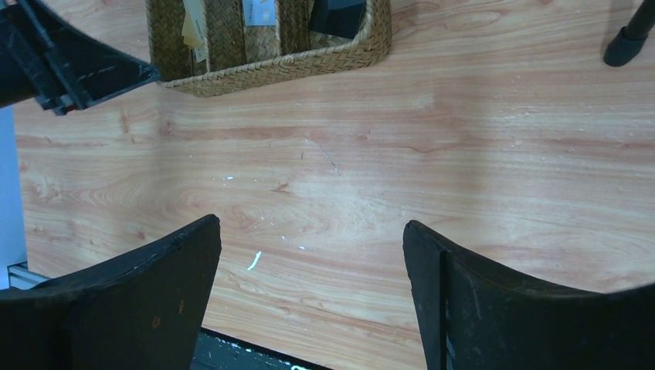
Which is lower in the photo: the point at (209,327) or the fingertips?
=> the point at (209,327)
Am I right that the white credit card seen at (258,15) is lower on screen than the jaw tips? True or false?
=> false
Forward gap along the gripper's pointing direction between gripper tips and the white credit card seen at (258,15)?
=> 29.3 cm
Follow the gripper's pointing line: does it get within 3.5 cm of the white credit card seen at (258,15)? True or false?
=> false
